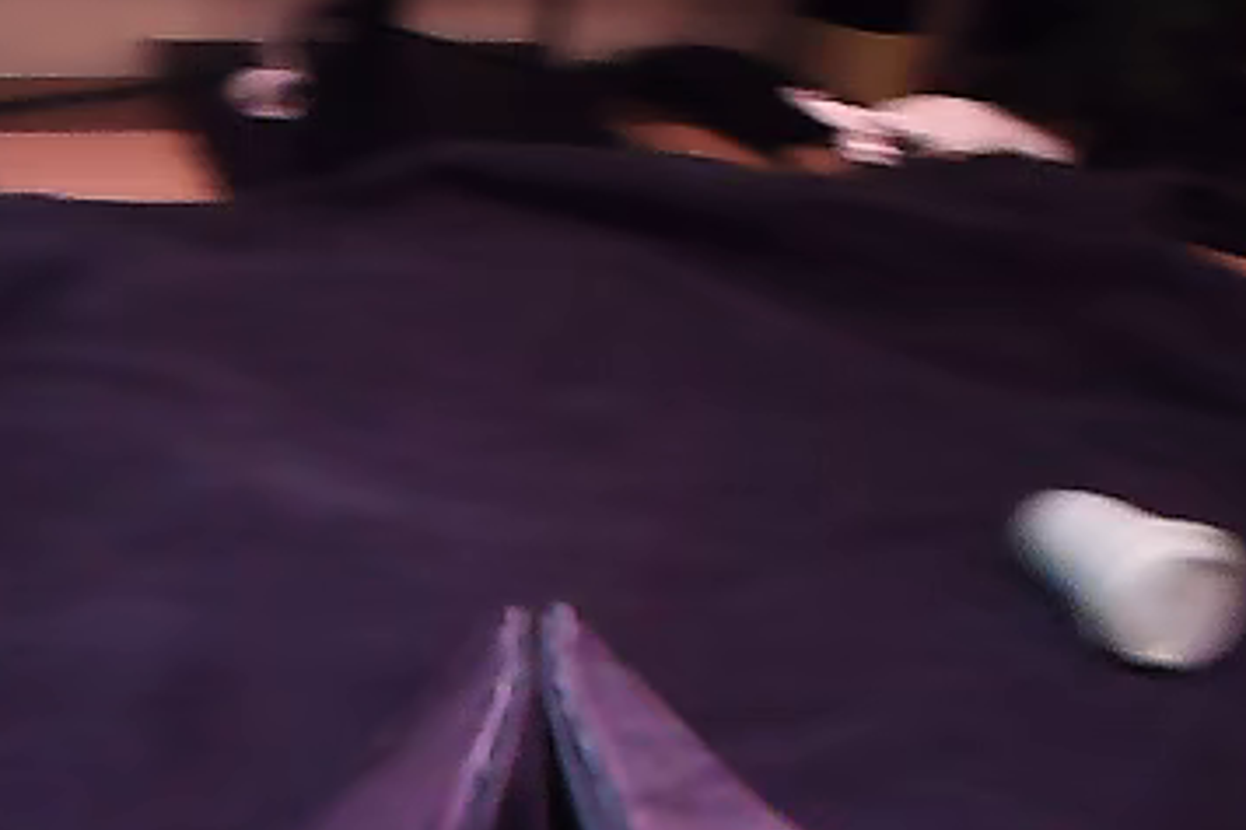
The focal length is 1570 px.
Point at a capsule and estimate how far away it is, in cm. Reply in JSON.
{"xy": [1132, 576], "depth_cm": 36.2}
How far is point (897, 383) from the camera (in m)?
0.472
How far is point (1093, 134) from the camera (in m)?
0.687
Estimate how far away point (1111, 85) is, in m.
0.721
